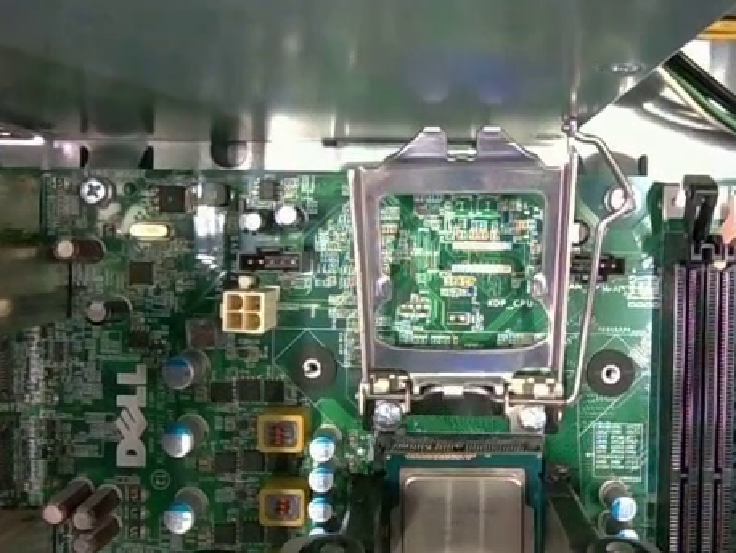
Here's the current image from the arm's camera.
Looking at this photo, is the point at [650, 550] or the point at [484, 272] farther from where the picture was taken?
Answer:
the point at [484, 272]
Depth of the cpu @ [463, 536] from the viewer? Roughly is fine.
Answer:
around 148 mm
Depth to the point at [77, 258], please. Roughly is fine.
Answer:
around 163 mm
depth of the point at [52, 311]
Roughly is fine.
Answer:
around 163 mm
